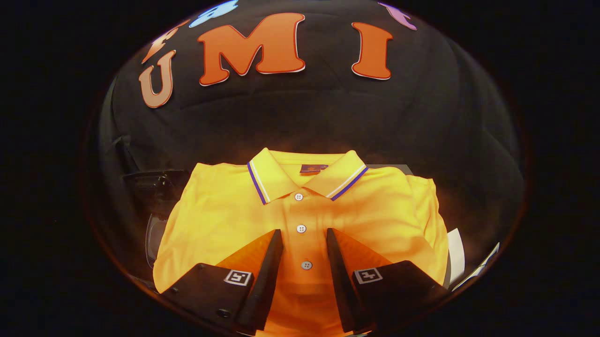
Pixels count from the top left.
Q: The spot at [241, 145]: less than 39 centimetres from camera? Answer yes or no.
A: no
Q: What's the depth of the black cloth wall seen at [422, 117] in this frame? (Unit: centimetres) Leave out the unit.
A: 50.1
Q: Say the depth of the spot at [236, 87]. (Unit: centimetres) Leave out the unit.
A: 40.6
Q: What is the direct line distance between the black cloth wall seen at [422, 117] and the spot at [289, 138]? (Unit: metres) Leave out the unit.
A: 0.640
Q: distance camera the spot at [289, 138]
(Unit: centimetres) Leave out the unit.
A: 58.0
